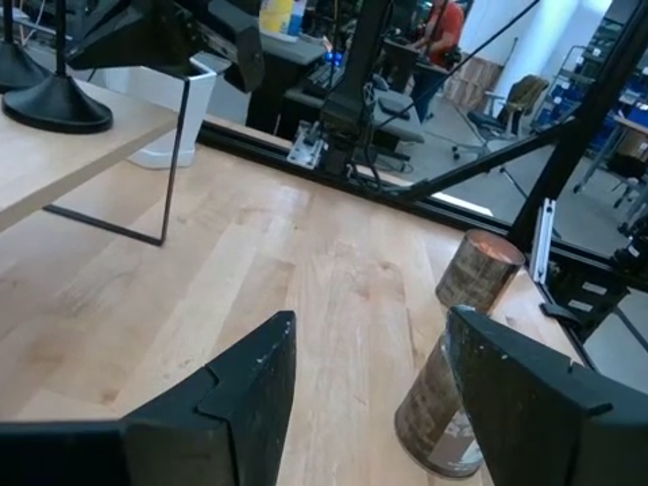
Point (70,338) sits 0.334 m from the camera.
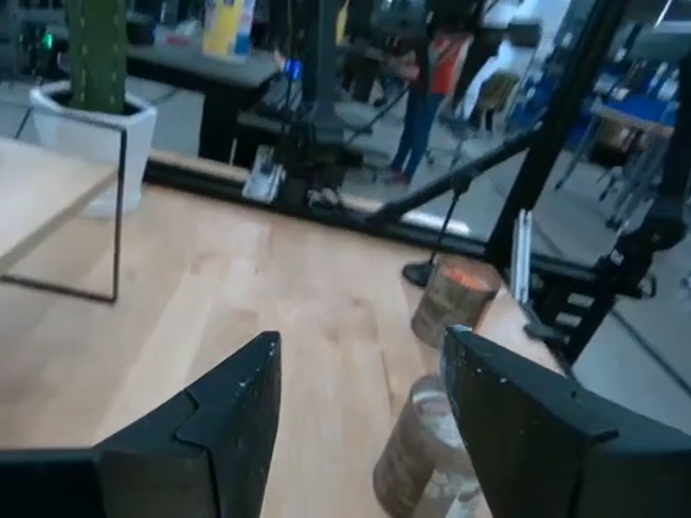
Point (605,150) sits 5.255 m from the camera.
